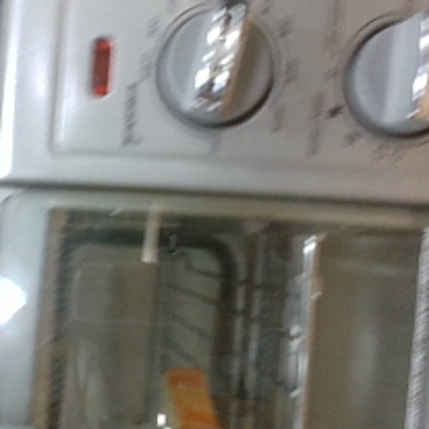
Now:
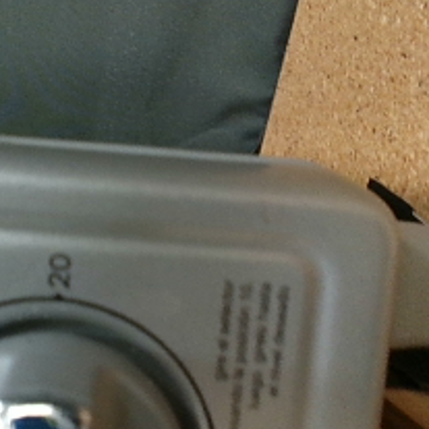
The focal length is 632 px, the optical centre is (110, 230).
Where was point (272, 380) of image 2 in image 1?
out of view
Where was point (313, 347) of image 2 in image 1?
out of view
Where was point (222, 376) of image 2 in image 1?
out of view
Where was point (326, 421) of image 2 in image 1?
out of view
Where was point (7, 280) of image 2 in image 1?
[385, 9]
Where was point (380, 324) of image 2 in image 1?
out of view
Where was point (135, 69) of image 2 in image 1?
hidden
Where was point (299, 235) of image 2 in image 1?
out of view
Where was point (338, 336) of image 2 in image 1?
out of view
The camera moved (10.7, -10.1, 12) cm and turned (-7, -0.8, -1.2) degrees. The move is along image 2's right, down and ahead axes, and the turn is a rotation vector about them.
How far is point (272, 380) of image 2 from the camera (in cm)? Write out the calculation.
Same point in image 1: out of view, so can't triangulate
Estimated depth ≈ 8.0 cm
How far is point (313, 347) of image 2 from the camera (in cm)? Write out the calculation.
Same point in image 1: out of view, so can't triangulate
Estimated depth ≈ 8.0 cm
